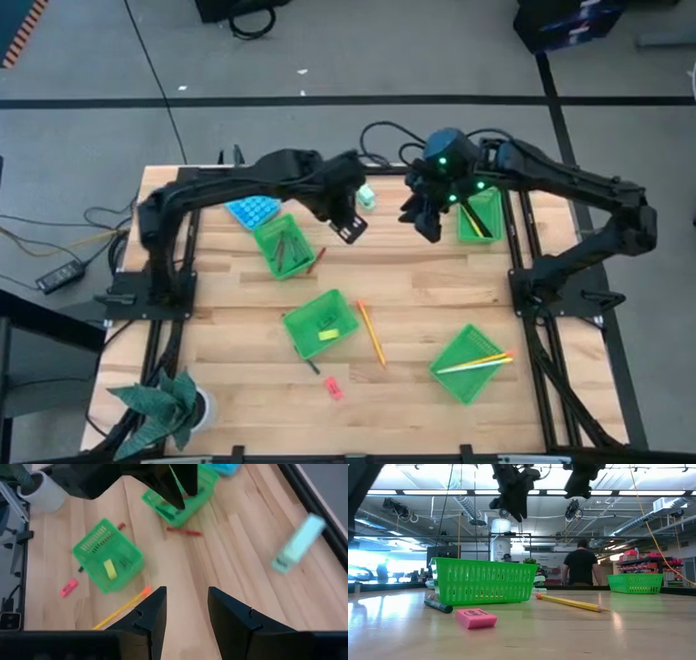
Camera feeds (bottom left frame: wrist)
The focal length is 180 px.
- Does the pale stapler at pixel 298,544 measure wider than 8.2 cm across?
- no
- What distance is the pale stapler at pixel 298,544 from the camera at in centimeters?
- 31.1 cm
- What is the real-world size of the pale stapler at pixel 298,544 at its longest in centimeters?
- 12.6 cm
